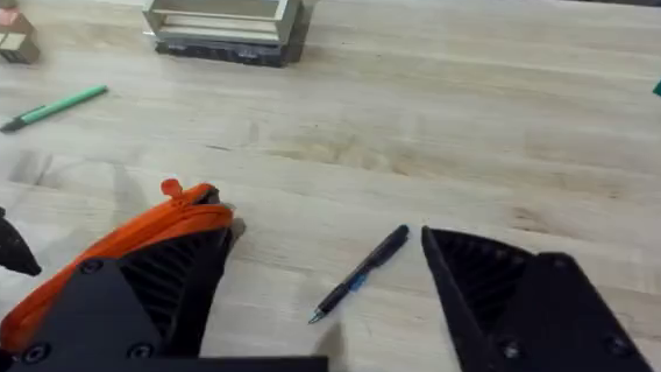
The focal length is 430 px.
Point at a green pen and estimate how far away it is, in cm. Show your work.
Pixel: (54, 106)
Edge pixels: (0, 130), (106, 85)
Apparent size = sqrt((106 - 0)**2 + (130 - 85)**2) = 115 px
True size ~ 14.7 cm
Distance from the camera = focal length * true size / apparent size = 430 * 14.7 / 115 = 55.0 cm
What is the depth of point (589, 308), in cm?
11.7
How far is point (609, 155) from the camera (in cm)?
48.8
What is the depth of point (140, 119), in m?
0.561
